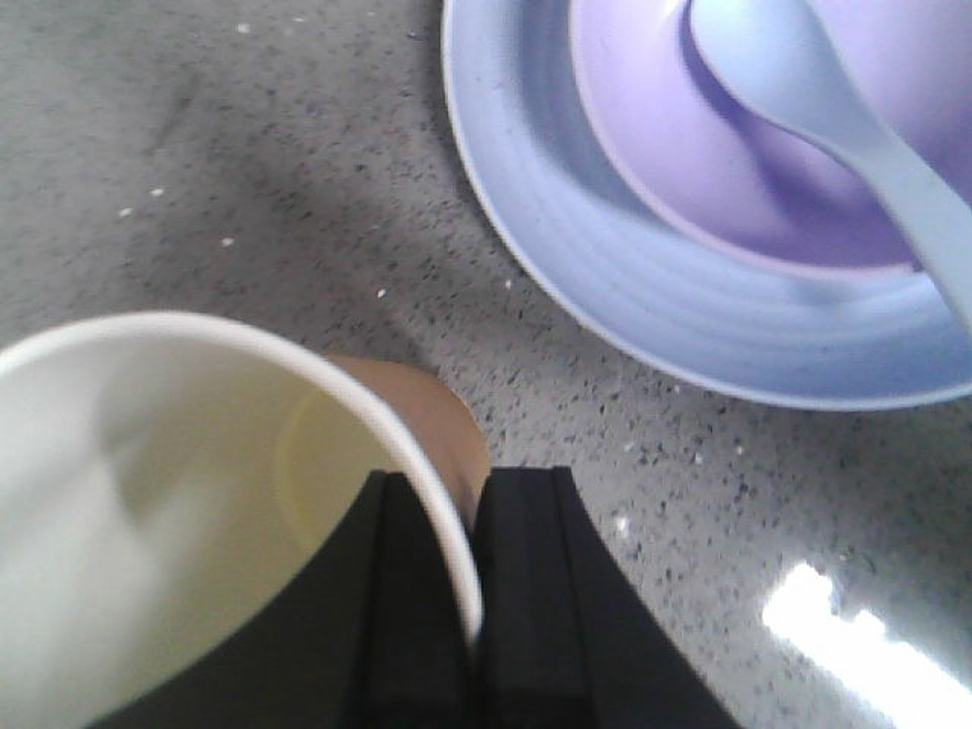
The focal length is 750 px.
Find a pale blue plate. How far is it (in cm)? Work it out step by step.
Position in the image: (740, 330)
Edge pixels: (444, 63), (891, 406)
Apparent size = √((891 - 444)² + (406 - 63)²) = 563 px
Real size ≈ 16.2 cm
Depth = focal length × real size / apparent size = 750 × 16.2 / 563 = 21.6 cm
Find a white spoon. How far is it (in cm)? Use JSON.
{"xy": [767, 49], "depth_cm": 22.4}
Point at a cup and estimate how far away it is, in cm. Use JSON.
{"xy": [187, 454], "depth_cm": 15.2}
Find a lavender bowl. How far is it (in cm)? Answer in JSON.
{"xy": [734, 181], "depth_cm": 22.8}
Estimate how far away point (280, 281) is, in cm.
26.8
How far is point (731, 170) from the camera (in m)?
0.230
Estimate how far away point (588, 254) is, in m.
0.235
